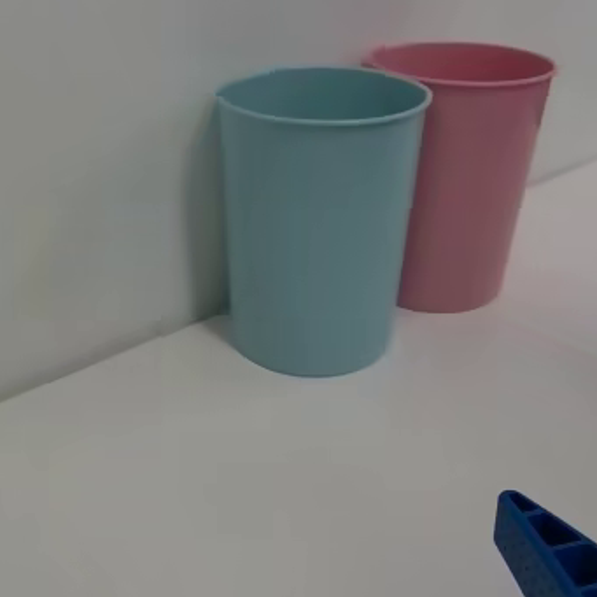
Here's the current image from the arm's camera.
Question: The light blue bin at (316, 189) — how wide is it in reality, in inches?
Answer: around 5.7 in

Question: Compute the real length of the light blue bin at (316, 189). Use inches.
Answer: around 10.4 in

